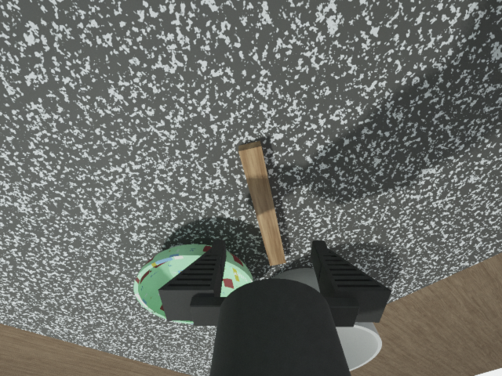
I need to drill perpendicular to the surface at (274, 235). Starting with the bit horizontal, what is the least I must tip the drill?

90 degrees

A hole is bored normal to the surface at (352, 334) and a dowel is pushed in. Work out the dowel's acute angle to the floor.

9 degrees

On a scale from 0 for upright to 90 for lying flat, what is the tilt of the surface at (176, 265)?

90 degrees

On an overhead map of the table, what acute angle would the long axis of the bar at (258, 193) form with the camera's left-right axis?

77 degrees

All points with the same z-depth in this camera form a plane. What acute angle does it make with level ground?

34 degrees

